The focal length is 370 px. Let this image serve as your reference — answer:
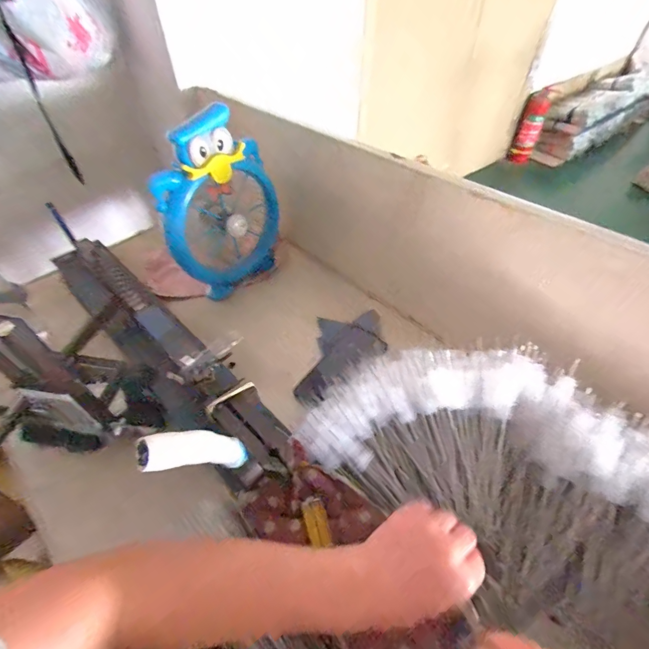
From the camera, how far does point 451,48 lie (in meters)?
1.691

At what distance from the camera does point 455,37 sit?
1673mm

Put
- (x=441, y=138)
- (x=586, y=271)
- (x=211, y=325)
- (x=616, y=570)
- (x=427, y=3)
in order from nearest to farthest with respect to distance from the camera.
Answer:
(x=616, y=570)
(x=586, y=271)
(x=211, y=325)
(x=427, y=3)
(x=441, y=138)

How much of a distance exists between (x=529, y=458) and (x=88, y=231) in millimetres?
1684

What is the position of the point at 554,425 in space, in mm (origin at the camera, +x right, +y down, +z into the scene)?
(247, 109, 392)

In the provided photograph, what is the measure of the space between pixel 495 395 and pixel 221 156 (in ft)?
1.738

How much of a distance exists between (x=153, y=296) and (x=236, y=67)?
2.403ft

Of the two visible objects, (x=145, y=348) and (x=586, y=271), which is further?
(x=145, y=348)

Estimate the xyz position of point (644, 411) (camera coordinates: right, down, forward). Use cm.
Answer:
(41.4, 11.2, 47.1)

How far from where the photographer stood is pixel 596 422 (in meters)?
0.377

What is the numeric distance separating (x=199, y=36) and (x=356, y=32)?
0.757 metres

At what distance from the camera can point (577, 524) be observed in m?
0.386

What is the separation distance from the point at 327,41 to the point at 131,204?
0.944m

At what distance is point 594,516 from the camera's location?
381 millimetres

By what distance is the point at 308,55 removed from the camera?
1268 mm

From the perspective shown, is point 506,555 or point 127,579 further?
point 506,555

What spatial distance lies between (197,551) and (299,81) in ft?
4.746

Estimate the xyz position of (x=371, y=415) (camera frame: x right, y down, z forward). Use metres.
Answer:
(0.055, 0.106, 0.430)

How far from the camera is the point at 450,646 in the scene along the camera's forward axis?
33.7cm

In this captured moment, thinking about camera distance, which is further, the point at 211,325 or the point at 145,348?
the point at 211,325

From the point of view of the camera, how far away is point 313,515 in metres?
0.416

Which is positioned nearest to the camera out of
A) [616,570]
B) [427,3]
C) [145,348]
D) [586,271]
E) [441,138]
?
[616,570]

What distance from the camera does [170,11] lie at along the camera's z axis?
73.4 cm
